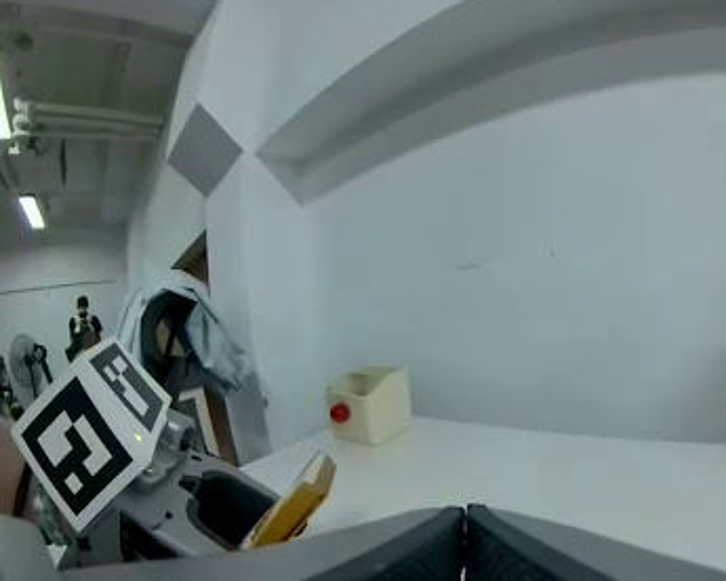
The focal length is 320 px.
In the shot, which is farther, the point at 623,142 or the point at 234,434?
the point at 234,434

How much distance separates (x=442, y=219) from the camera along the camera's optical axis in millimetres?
664

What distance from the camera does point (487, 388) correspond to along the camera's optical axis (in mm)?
576

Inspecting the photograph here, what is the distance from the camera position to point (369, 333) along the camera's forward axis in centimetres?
84.4

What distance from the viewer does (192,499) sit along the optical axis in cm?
18.3

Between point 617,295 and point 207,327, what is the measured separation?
816 millimetres

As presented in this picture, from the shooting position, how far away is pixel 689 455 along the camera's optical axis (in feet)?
0.702

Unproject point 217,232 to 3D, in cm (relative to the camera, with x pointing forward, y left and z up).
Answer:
(117.7, 51.8, 21.0)

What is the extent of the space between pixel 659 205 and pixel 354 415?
23.56 inches

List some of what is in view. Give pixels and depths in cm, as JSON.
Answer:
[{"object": "calculator", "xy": [293, 502], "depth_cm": 15.4}]

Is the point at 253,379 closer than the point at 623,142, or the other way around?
the point at 623,142

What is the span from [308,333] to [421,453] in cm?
69.3

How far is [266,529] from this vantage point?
6.00 inches

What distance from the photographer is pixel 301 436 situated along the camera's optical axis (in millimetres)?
998

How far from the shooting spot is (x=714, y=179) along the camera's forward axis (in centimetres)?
27.9

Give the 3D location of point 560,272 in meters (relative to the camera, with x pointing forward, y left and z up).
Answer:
(0.471, -0.329, 0.042)

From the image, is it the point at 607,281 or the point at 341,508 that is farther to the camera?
the point at 607,281

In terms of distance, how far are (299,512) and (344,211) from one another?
842 mm
